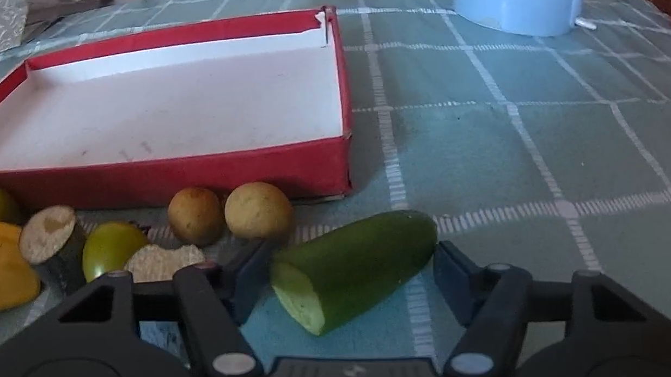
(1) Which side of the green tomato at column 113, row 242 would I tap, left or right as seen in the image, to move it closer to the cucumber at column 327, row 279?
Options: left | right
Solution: left
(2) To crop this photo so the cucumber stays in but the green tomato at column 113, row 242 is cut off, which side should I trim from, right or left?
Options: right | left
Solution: left
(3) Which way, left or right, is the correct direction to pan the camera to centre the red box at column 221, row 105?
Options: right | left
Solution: left
